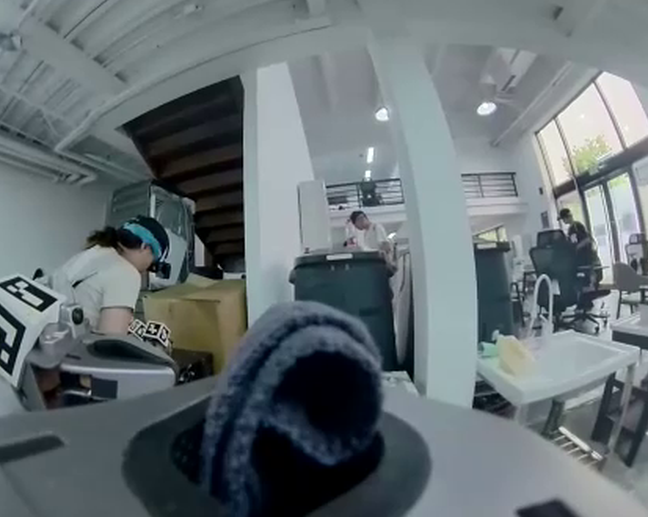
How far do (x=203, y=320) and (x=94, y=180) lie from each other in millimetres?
3168

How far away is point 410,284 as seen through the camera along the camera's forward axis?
1.525 meters

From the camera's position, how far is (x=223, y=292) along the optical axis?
1150 millimetres

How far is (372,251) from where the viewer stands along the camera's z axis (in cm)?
123.3

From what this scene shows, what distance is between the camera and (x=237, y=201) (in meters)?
2.424

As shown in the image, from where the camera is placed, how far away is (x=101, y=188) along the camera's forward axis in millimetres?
2416

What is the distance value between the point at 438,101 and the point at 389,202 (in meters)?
5.191

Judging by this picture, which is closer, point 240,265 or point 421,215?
point 421,215

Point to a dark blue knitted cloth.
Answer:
(289, 395)

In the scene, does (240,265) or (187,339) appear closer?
(187,339)

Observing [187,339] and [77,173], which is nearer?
[187,339]

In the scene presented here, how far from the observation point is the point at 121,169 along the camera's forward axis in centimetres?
211.8

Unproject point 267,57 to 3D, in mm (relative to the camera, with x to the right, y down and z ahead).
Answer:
(-320, -1349, 1256)

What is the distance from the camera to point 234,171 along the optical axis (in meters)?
2.237

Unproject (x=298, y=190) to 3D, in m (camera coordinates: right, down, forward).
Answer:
(-0.251, -0.719, 2.422)

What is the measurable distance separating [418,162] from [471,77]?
3866 millimetres

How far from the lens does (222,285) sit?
1.299 meters

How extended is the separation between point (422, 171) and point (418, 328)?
2.237ft
